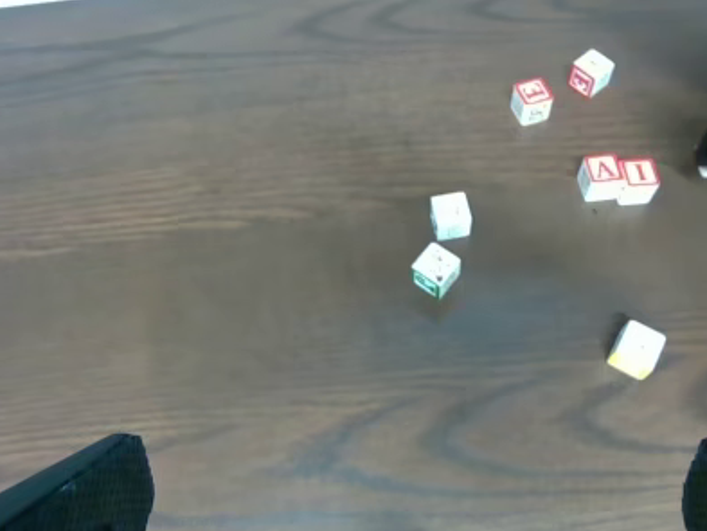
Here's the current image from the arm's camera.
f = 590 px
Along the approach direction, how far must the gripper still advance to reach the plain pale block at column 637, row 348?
~302 mm
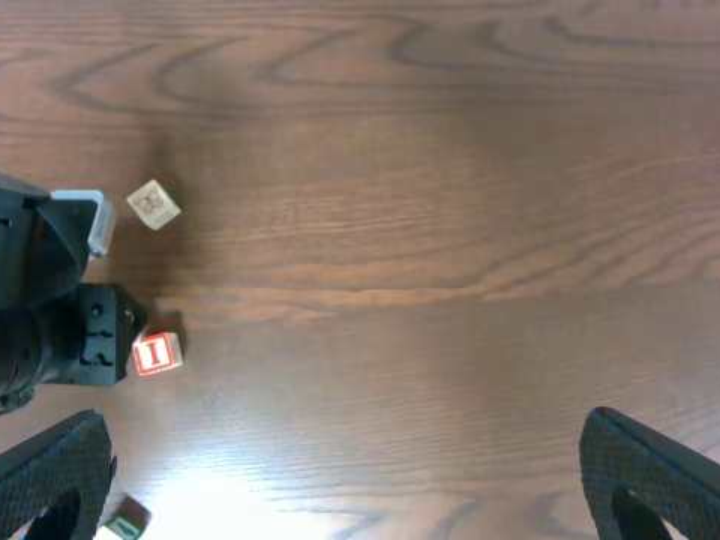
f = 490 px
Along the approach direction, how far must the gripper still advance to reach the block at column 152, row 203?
~344 mm
